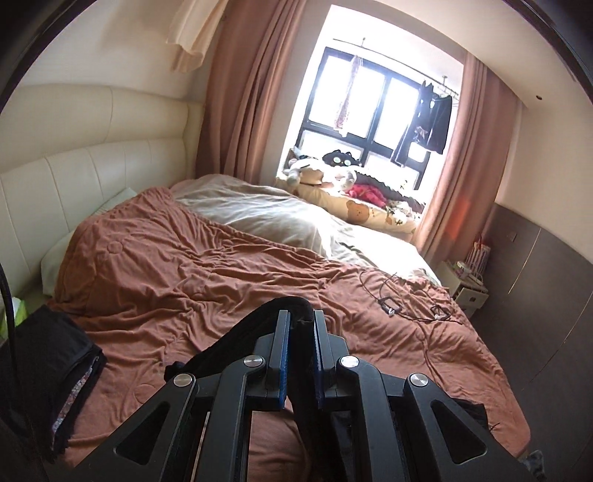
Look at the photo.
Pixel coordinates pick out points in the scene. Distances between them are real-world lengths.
For the log: distance between pixel (202, 102) and pixel (471, 339)?
7.2 feet.

Find the depth of pixel (272, 132).
4.8 feet.

Work out whether pixel (228, 205) or pixel (201, 131) is the more distant one.
Pixel (201, 131).

